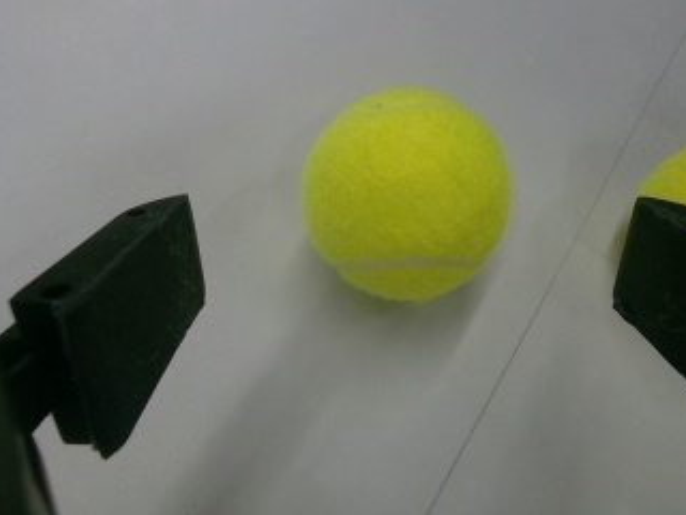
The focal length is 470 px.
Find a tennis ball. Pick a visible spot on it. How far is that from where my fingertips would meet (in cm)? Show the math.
Where the fingertips would meet: pixel (399, 237), depth ≈ 10.8 cm
Tennis ball: pixel (406, 174), depth ≈ 11.9 cm
Ahead = object depth - fingertip depth = 11.9 - 10.8 = 1.1 cm
Right of the fingertips ≈ 0.2 cm
Down from the fingertips ≈ -1.7 cm
Distance = √(ahead² + right² + down²) = √(1.1² + 0.2² + (-1.7)²) = 2.0 cm
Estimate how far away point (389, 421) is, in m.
0.149
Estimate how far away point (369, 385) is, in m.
0.153
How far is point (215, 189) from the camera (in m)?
0.178
